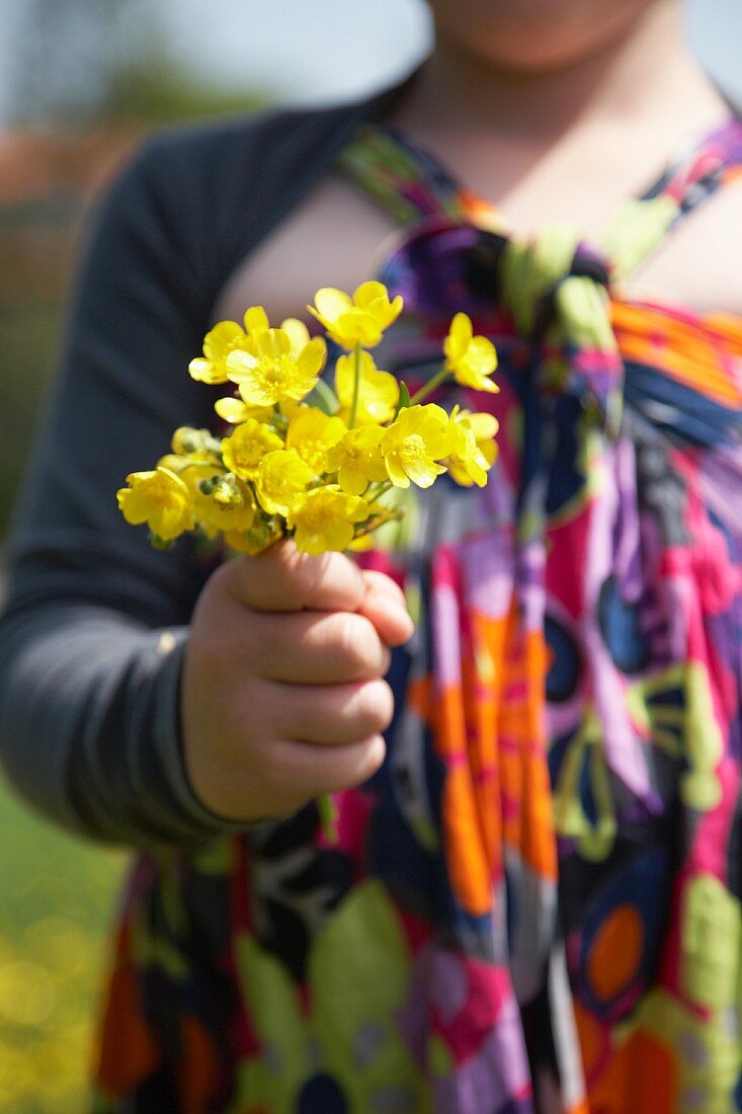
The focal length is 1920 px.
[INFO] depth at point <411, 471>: 45 centimetres
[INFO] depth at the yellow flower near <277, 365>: 46 centimetres
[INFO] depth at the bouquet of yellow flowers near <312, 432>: 46 centimetres
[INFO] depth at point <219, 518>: 46 centimetres
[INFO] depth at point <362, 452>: 45 centimetres
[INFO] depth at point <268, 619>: 52 centimetres
